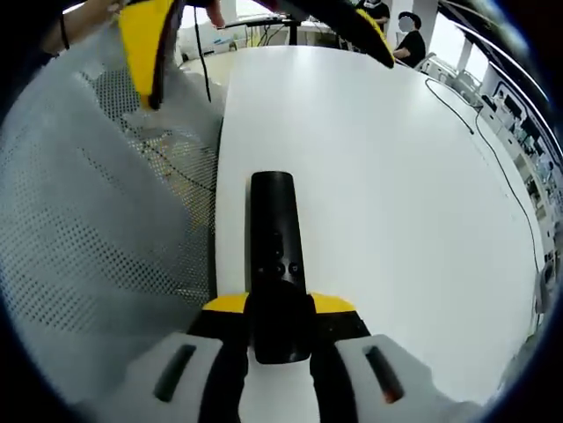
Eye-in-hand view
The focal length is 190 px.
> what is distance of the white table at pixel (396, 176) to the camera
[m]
About 0.18 m from the camera.
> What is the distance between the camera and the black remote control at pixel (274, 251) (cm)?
That's 12 cm.
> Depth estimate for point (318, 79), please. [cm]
Looks like 29 cm.
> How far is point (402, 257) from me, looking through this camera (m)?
Point (402, 257) sits about 0.13 m away.
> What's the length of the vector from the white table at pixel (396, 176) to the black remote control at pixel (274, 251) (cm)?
Roughly 16 cm in a straight line.
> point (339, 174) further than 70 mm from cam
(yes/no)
Yes
